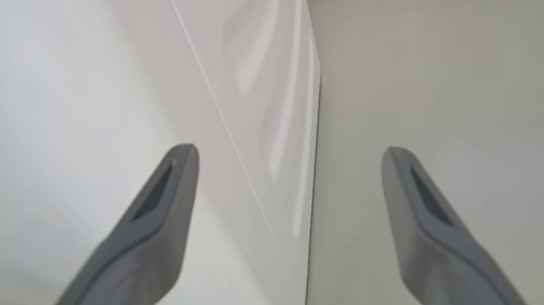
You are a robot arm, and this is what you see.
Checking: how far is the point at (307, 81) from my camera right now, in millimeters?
522 mm.
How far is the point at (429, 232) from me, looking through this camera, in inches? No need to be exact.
3 in.
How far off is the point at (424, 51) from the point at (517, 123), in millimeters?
167 mm.
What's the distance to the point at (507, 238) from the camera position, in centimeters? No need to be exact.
43 cm.
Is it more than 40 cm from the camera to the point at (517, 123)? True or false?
True.
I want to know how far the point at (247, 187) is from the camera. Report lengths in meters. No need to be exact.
0.30 m.
